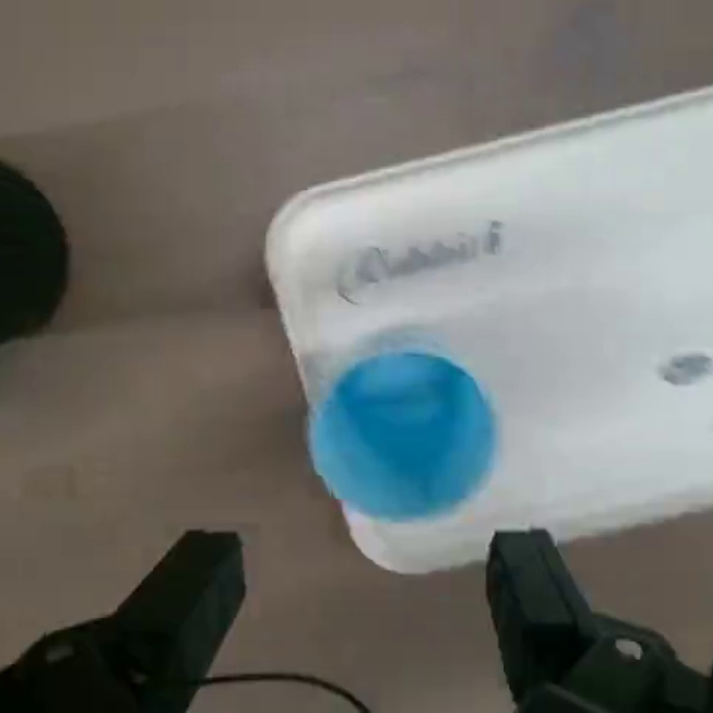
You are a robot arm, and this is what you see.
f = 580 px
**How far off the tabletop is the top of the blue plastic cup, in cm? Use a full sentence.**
Measured up from the tabletop, the highest point of the blue plastic cup is at 8.6 cm.

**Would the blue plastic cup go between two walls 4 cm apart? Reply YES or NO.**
NO

